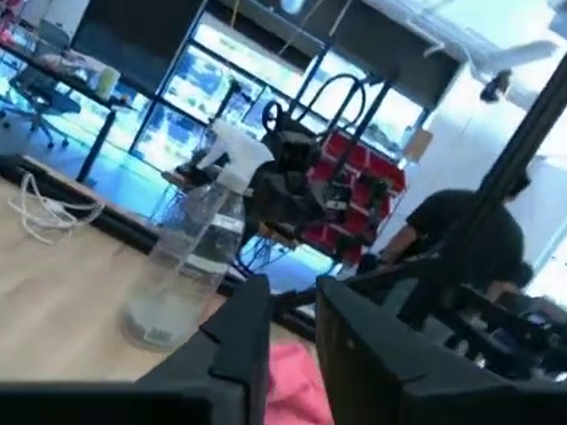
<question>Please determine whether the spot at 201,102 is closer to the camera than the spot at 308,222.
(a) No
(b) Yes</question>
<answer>a</answer>
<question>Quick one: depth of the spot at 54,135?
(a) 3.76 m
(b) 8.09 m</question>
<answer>a</answer>
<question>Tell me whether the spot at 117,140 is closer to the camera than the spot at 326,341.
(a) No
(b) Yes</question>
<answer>a</answer>
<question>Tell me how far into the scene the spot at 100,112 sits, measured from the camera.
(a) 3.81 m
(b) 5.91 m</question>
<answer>a</answer>
